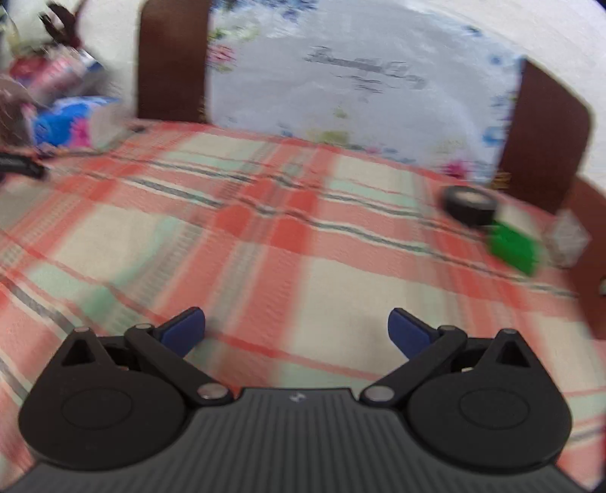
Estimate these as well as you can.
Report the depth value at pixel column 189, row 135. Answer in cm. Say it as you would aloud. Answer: thirty-four centimetres
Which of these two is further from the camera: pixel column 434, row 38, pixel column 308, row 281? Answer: pixel column 434, row 38
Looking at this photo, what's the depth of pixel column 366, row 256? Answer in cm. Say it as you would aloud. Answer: twenty centimetres
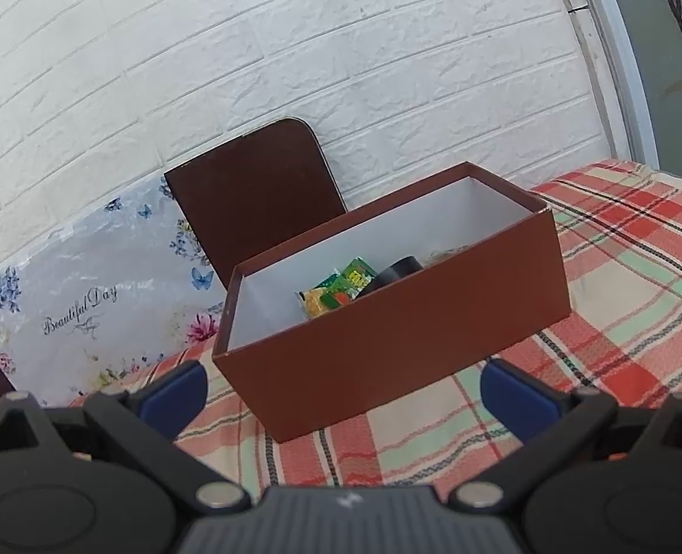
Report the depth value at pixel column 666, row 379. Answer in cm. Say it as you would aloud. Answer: twenty-two centimetres
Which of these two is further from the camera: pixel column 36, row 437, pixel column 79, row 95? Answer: pixel column 79, row 95
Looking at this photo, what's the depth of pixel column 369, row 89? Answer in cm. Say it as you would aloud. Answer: fifty-five centimetres
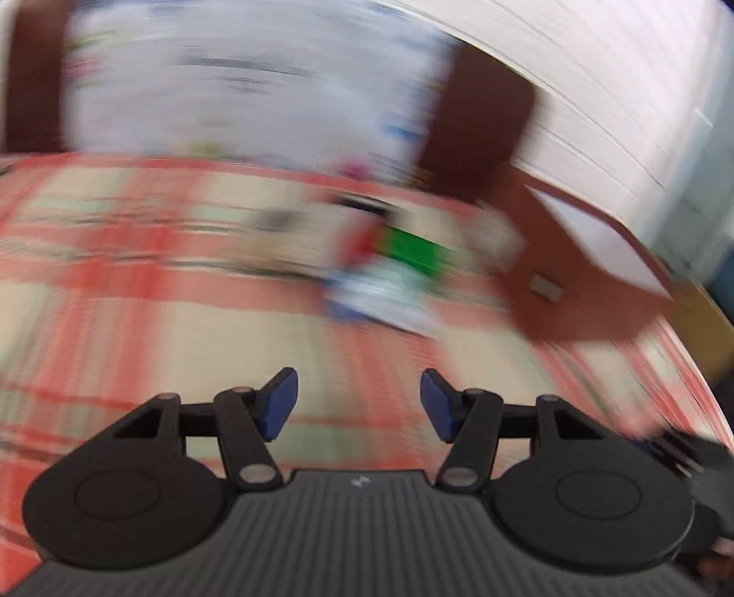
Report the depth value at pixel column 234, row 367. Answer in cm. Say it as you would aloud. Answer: eighteen centimetres
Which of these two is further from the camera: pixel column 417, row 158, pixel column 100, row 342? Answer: pixel column 417, row 158
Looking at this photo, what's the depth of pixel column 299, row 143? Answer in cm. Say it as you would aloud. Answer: thirty-nine centimetres
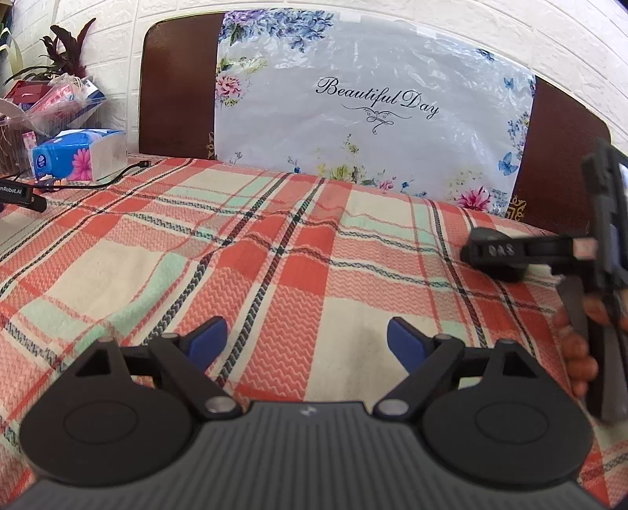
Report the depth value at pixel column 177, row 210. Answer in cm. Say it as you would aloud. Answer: twenty-five centimetres
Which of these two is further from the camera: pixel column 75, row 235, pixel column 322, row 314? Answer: pixel column 75, row 235
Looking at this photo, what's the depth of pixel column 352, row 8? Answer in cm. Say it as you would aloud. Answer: twenty-nine centimetres
